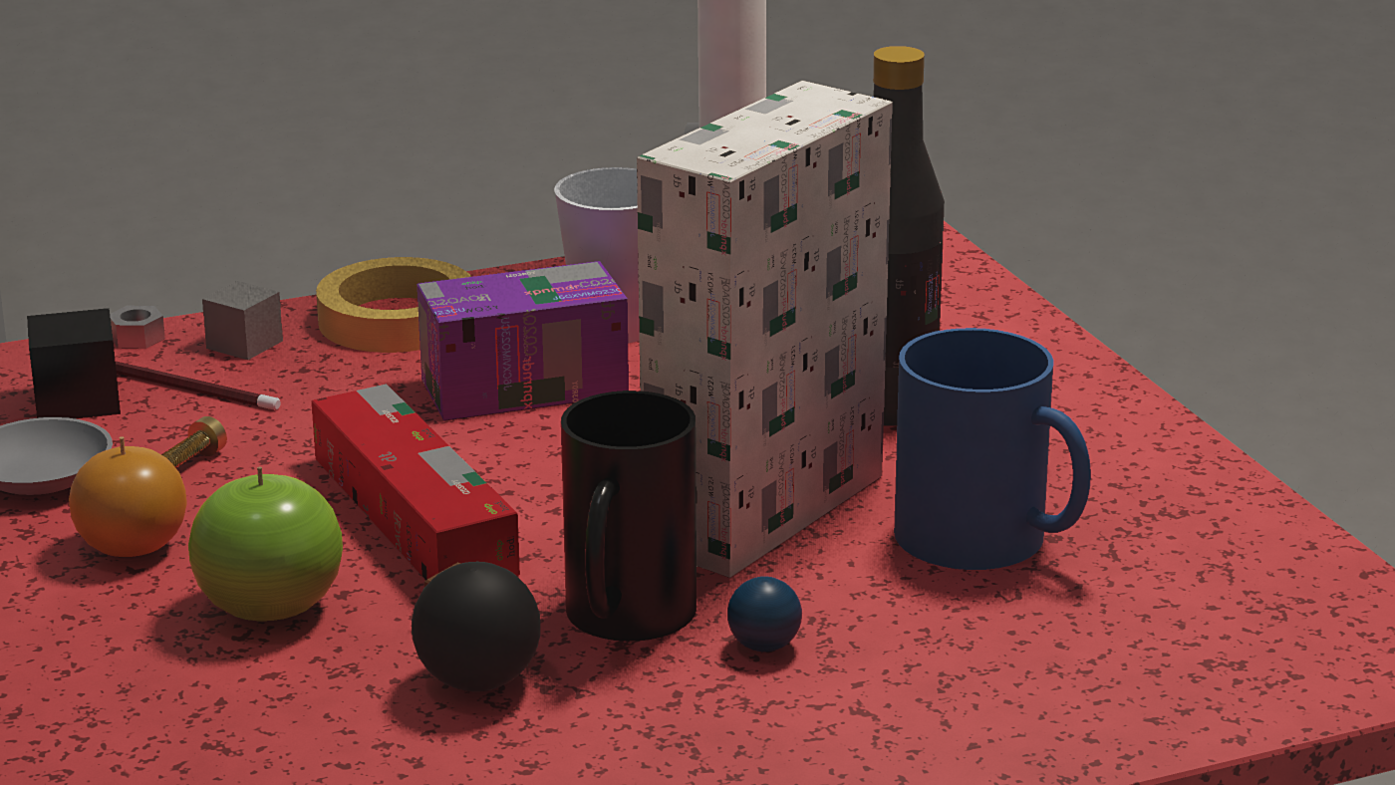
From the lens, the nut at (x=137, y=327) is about 1.83 m away.
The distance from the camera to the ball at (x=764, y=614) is 1.46 m.
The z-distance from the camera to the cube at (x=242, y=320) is 1.81 m.
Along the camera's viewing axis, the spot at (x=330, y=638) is 1.49 m out.
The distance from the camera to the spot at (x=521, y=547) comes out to 1.59 m.
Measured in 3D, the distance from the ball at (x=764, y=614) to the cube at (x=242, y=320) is 0.51 m.
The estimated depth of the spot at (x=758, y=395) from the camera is 1.53 m.
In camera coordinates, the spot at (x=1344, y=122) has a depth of 4.34 m.
